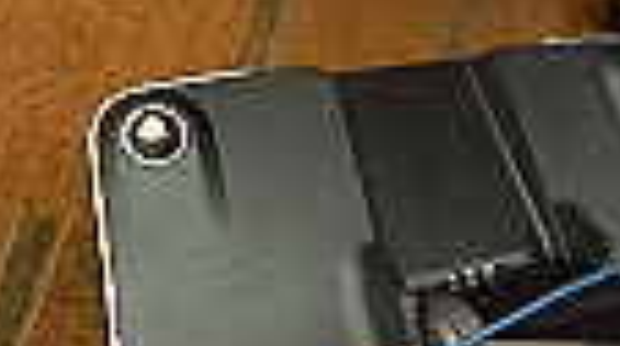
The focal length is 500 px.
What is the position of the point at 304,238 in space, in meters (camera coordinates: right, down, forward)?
(-0.004, 0.058, 0.440)

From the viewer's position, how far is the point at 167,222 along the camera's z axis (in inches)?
16.95

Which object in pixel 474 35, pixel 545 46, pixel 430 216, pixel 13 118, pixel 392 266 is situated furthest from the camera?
pixel 474 35

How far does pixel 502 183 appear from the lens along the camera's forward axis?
1.703 feet

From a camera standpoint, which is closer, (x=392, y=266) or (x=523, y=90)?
(x=392, y=266)

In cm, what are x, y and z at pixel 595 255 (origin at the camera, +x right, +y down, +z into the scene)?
(28.3, 8.2, 47.4)

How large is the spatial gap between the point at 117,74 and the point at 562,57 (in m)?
0.596

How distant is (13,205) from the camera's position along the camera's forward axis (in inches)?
27.08

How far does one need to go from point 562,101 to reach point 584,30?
1.613ft

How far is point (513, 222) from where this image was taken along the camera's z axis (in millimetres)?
503

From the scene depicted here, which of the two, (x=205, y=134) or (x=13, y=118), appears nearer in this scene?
(x=205, y=134)

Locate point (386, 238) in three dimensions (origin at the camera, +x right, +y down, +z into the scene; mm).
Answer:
(75, 64, 478)

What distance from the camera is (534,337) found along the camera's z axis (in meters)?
0.308

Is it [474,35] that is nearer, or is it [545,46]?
[545,46]

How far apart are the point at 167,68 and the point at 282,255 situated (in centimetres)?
44.1

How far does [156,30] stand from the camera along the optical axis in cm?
77.1

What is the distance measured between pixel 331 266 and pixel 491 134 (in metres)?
0.243

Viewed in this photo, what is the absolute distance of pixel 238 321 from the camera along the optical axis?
41.1 centimetres

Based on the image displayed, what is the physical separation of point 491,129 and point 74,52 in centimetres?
58.8

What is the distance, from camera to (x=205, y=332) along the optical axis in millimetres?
406

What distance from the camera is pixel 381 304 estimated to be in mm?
420

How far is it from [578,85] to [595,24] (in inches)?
19.33

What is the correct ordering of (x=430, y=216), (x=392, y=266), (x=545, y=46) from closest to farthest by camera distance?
(x=392, y=266) → (x=430, y=216) → (x=545, y=46)
